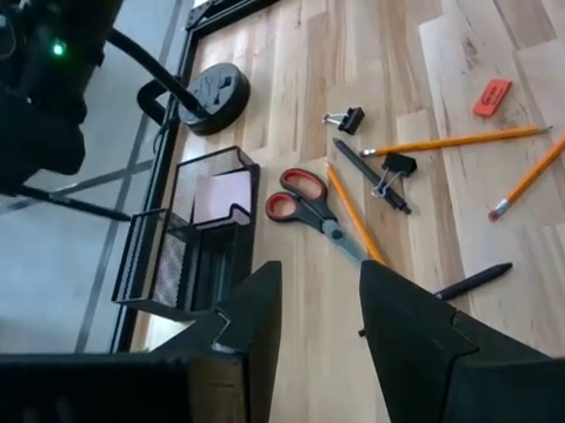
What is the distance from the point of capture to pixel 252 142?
56.0 centimetres

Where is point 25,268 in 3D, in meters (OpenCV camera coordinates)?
(-1.602, 0.357, 2.399)

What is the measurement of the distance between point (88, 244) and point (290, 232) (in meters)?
2.057

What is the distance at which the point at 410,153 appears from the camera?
425 mm

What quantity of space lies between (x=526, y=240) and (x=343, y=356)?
20.0 centimetres

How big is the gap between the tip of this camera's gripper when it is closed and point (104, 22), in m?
0.273

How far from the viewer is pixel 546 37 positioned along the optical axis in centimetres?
40.4

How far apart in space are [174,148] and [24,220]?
8.549 feet

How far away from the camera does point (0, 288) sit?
243.6cm

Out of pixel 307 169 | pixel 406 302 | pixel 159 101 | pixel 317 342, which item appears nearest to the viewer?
pixel 406 302

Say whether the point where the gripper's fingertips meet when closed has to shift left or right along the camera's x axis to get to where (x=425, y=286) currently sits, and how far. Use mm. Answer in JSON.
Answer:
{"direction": "right", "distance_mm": 123}

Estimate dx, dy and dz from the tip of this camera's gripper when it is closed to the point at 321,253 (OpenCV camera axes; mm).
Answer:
(31, 27, 318)

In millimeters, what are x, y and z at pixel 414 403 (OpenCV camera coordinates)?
(25, 37, 71)

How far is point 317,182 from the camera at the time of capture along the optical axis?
0.462 m

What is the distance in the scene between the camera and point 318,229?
1.412ft

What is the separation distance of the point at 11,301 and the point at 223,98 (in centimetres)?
240.9

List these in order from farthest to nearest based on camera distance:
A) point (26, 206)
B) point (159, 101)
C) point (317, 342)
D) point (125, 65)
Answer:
point (125, 65) > point (26, 206) > point (159, 101) > point (317, 342)

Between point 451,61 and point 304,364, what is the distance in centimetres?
38.7

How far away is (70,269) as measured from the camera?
2167mm

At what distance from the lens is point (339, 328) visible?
1.253 ft

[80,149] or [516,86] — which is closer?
[80,149]

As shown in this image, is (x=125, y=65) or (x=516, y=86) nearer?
(x=516, y=86)

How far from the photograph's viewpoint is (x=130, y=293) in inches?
15.35

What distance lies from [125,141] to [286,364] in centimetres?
242.7

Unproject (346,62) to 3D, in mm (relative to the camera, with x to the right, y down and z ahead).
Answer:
(91, -211, 538)

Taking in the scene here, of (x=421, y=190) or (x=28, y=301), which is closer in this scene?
(x=421, y=190)

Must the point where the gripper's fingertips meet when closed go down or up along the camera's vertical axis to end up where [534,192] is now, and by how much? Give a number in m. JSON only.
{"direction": "up", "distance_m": 0.038}
